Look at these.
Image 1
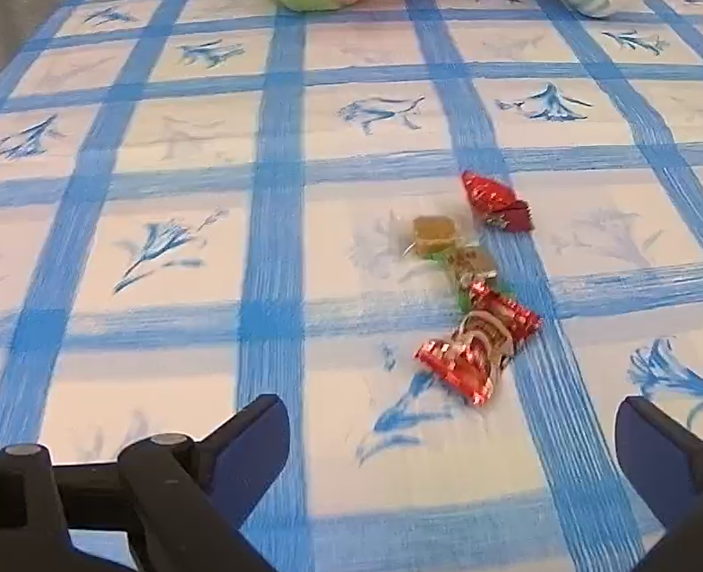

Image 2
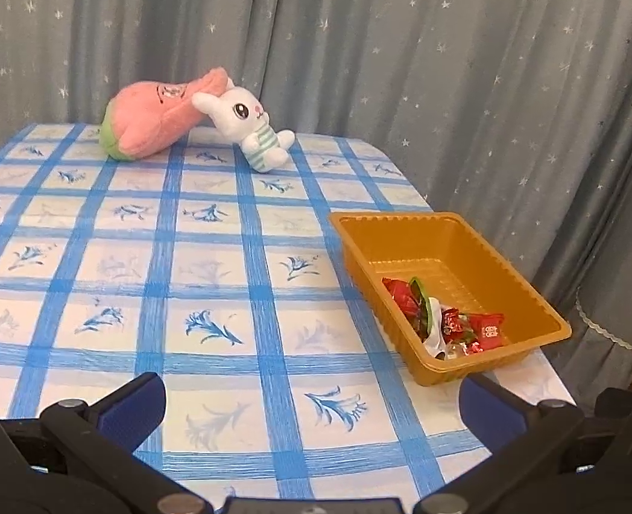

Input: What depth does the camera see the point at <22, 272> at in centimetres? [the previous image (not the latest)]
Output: 32.4 cm
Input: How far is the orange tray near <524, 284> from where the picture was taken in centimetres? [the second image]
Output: 51.8 cm
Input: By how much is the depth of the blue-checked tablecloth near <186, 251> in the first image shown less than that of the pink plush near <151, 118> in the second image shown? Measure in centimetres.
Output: 34.7 cm
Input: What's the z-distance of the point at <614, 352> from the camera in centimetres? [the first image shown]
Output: 27.5 cm
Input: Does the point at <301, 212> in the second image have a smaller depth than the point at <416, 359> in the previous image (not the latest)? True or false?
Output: False
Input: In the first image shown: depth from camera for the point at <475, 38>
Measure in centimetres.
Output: 49.3 cm
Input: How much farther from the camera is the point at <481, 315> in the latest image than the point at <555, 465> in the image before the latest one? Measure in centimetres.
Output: 26.5 cm
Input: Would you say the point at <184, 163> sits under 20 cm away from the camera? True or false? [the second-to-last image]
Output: False
